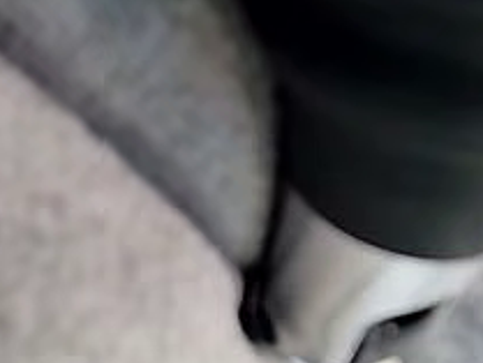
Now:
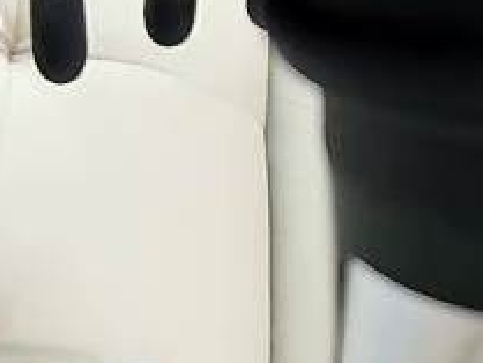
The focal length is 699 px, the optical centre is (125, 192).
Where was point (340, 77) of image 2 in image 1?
on the gripper
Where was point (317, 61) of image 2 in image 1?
on the gripper
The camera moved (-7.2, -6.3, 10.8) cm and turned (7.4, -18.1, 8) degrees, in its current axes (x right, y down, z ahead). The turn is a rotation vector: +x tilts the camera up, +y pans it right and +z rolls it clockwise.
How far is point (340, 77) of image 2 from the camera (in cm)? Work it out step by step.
In image 1: it moves with the camera, so can't triangulate
Estimated depth ≈ 6.2 cm
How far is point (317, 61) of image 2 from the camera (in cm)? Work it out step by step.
In image 1: it moves with the camera, so can't triangulate
Estimated depth ≈ 6.4 cm
